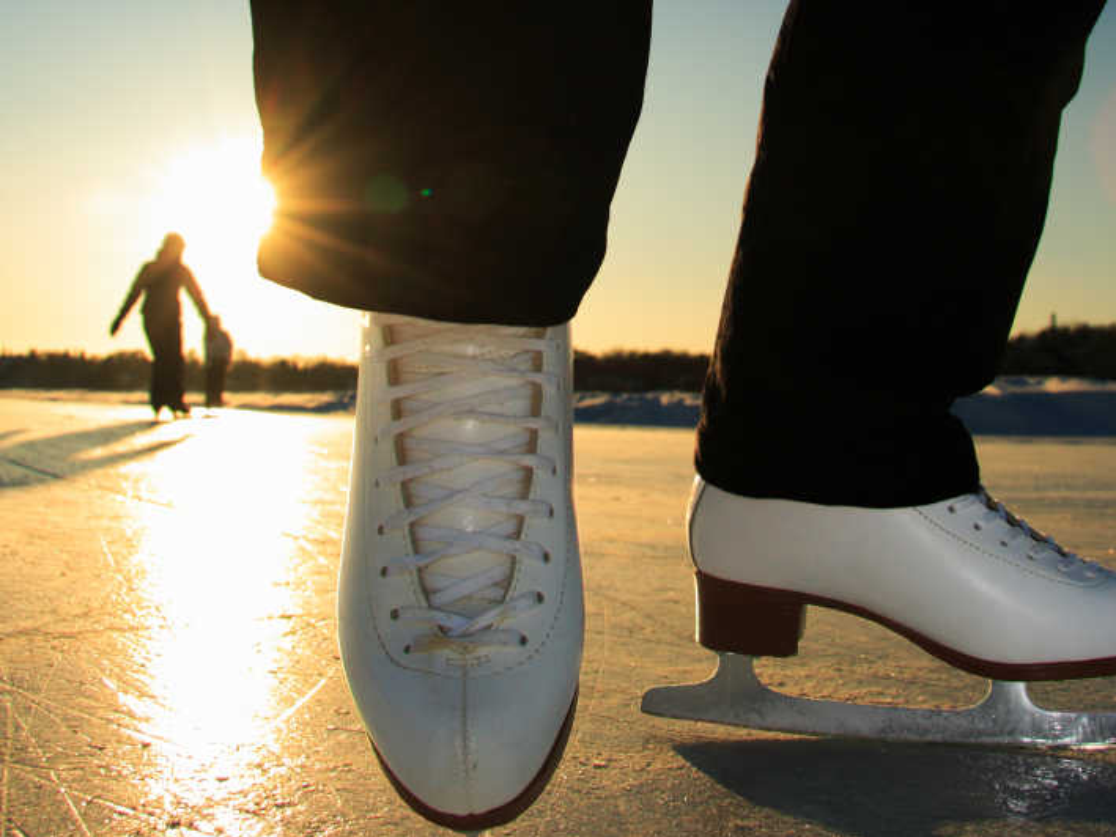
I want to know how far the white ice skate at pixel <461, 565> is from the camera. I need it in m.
roughly 0.585 meters
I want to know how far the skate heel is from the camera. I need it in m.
roughly 0.682 meters
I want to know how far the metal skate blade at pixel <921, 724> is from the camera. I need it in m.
roughly 0.648 meters
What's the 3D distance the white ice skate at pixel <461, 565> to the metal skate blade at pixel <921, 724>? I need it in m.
roughly 0.237 meters
